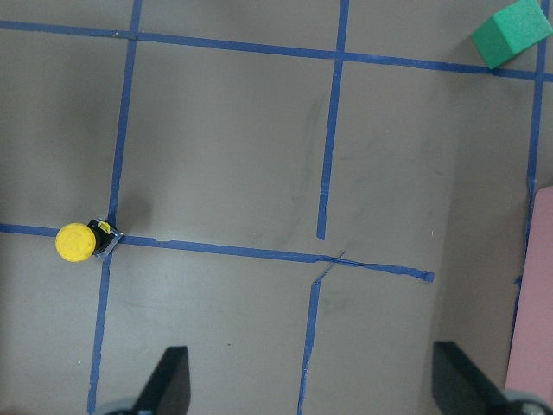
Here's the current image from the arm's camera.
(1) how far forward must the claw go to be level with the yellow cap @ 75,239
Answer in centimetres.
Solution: about 23.7 centimetres
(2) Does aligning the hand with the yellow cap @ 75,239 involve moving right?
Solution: no
